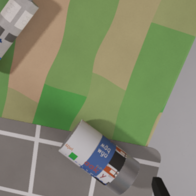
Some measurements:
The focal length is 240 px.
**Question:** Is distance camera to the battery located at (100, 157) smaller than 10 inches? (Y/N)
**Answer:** Y

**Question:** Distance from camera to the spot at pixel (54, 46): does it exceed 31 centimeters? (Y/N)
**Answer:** N

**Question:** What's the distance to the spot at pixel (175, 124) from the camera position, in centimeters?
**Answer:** 89.5 centimeters

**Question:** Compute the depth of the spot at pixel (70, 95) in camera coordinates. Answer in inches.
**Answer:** 8.3 inches

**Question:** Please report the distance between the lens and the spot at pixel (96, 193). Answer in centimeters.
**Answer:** 22.6 centimeters

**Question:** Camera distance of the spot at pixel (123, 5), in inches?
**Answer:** 7.6 inches

